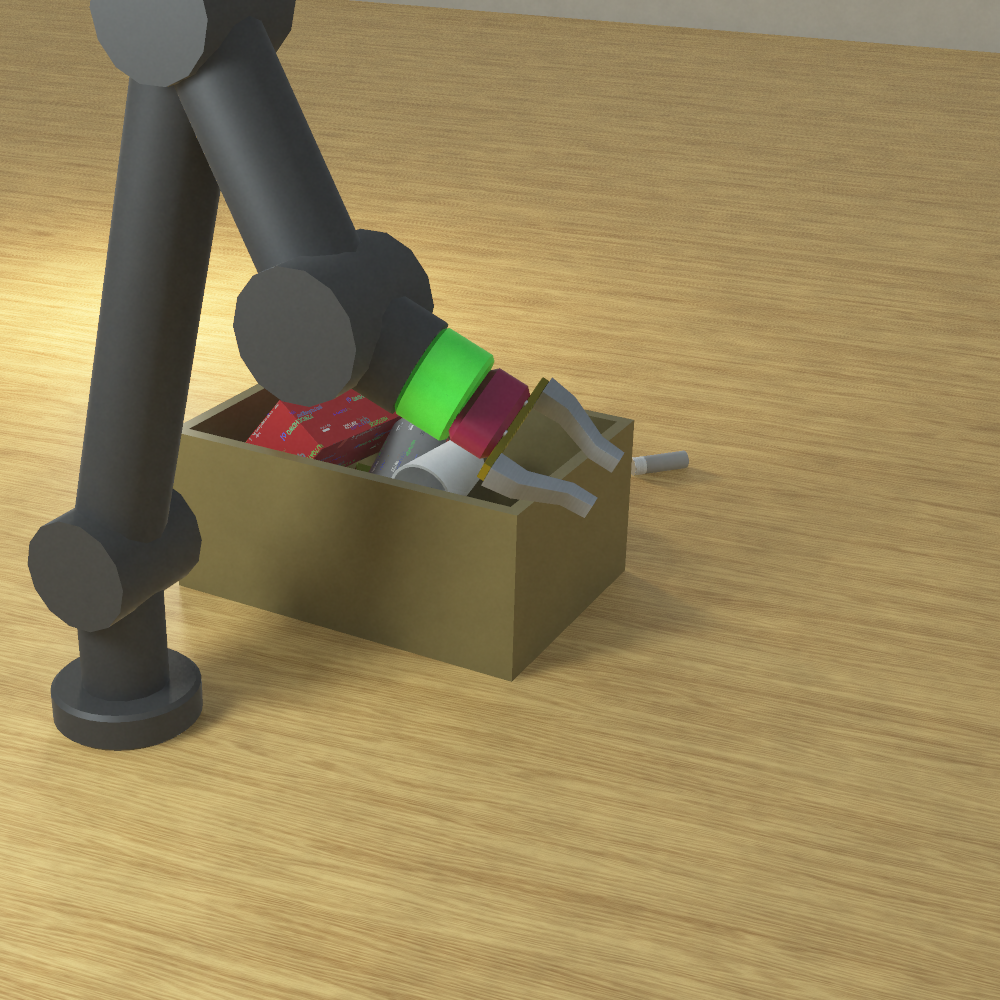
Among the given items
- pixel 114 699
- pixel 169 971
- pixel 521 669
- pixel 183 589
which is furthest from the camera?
pixel 183 589

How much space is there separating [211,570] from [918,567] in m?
0.74

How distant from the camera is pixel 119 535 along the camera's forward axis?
1.37 metres

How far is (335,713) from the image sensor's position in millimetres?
1499

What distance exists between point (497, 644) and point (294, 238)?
52.5 centimetres

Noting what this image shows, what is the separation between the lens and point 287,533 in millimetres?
1617

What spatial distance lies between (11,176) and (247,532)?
1.80m

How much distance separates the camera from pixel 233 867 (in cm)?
129.6

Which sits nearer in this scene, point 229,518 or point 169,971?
point 169,971

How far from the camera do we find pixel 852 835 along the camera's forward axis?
135.3 centimetres

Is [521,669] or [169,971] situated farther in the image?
[521,669]

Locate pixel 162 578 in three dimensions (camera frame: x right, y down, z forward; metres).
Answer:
(-0.283, 0.066, 1.413)

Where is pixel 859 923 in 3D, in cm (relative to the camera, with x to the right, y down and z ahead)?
(26.8, 31.5, 125.3)

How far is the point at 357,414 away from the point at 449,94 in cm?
244.1

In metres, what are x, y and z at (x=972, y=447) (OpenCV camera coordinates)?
(0.587, -0.065, 2.091)

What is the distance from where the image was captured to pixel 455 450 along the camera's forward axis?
165.8 centimetres

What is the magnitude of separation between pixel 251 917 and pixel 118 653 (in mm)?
290

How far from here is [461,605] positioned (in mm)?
1550

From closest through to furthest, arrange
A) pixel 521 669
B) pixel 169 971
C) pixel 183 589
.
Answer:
pixel 169 971 < pixel 521 669 < pixel 183 589

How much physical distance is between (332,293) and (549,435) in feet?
2.12

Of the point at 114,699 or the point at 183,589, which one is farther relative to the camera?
the point at 183,589

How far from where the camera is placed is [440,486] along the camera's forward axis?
1693 mm

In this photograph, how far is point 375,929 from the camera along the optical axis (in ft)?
4.05
